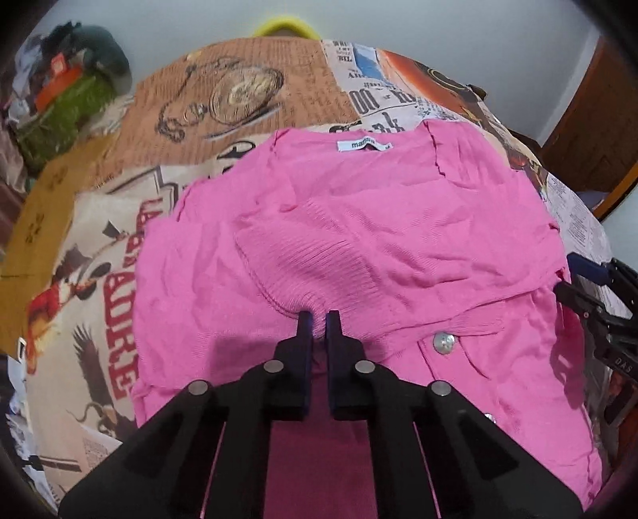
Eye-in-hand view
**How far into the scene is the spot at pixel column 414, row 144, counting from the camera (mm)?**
215 mm from the camera.

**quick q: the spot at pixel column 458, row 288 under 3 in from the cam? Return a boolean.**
false

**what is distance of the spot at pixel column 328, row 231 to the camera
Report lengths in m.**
About 0.133 m.

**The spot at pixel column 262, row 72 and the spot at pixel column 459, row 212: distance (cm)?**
Looks like 39.0 cm.

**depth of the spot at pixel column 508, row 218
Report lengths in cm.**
15.4 cm.

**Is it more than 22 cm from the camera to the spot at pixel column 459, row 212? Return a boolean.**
false

